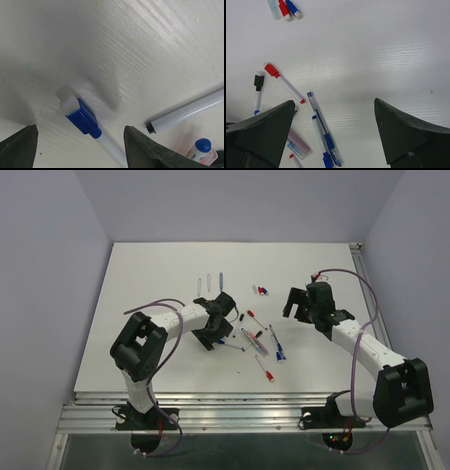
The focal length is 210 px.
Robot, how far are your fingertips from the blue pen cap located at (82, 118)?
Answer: 11 mm
